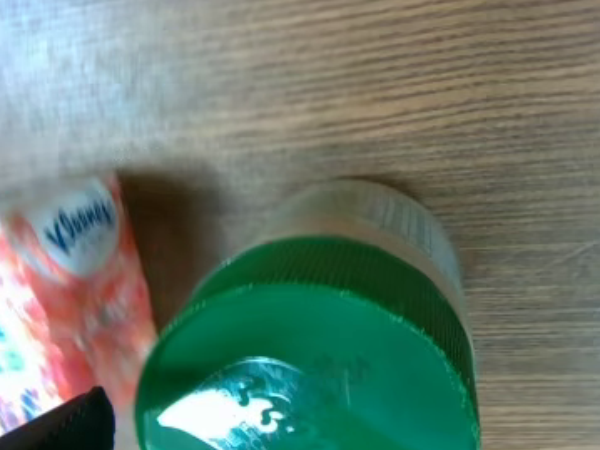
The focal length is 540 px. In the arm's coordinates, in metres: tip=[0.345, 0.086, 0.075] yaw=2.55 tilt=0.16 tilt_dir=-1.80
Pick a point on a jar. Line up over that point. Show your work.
Jar: at (310, 375)
Spot straight below the gripper: (373, 419)
Error right in the picture ≈ -0.011 m
Error up in the picture ≈ 0.009 m
Picture right, in the arm's axes = (cos(yaw), sin(yaw)) = (cos(2.55), sin(2.55)) = (-0.830, 0.558)
Picture up, in the arm's axes = (-sin(yaw), cos(yaw)) = (-0.558, -0.830)
Move = error right × picture right + error up × picture up = -0.011 × (-0.830, 0.558) + 0.009 × (-0.558, -0.830) = (0.004, -0.014) m
New position = tip + move = (0.345, 0.086) + (0.004, -0.014) = (0.349, 0.072) m
Length of the move = √(0.004² + (-0.014)²) = 0.015 m
Lined up to begin with (within 0.02 m)? 0.015 < 0.02, so yes
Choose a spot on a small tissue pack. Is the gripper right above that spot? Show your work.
Small tissue pack: at (35, 317)
Spot straight below the gripper: (373, 419)
Error right in the picture ≈ -0.088 m
Error up in the picture ≈ 0.000 m
Picture right, in the arm's axes = (cos(yaw), sin(yaw)) = (cos(2.55), sin(2.55)) = (-0.830, 0.558)
Picture up, in the arm's axes = (-sin(yaw), cos(yaw)) = (-0.558, -0.830)
Move = error right × picture right + error up × picture up = -0.088 × (-0.830, 0.558) + 0.000 × (-0.558, -0.830) = (0.073, -0.049) m
New position = tip + move = (0.345, 0.086) + (0.073, -0.049) = (0.418, 0.037) m
Length of the move = √(0.073² + (-0.049)²) = 0.088 m
Lined up (within 0.02 m)? 0.088 ≥ 0.02, so no
